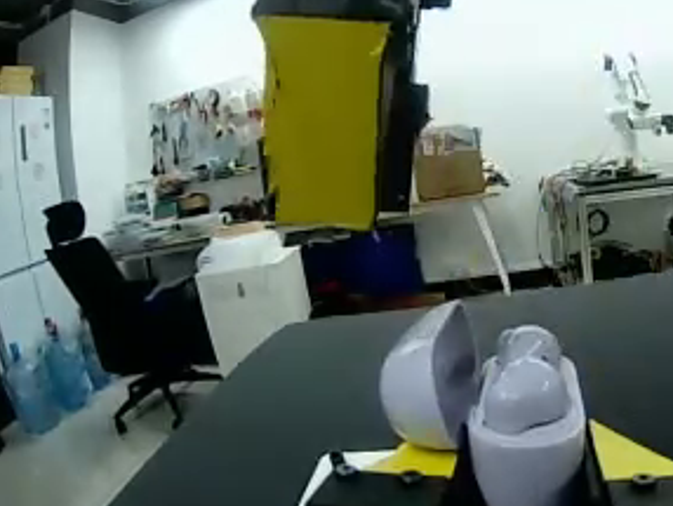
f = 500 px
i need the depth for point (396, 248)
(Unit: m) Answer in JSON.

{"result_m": 2.93}

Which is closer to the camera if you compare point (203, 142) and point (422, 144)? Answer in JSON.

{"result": "point (422, 144)"}

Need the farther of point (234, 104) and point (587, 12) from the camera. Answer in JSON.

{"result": "point (234, 104)"}

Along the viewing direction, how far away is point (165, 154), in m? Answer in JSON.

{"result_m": 3.63}

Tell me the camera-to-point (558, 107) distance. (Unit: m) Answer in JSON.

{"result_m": 2.74}

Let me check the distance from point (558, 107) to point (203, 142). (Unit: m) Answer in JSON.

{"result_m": 2.46}

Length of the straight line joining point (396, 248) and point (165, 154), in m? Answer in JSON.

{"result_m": 1.98}

